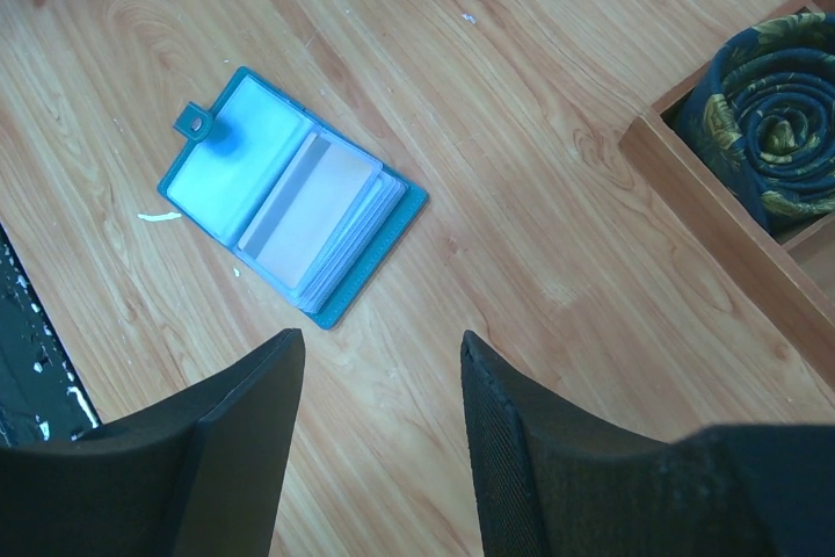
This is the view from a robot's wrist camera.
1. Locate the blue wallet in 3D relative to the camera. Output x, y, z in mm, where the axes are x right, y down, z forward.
(-70, -52, 309)
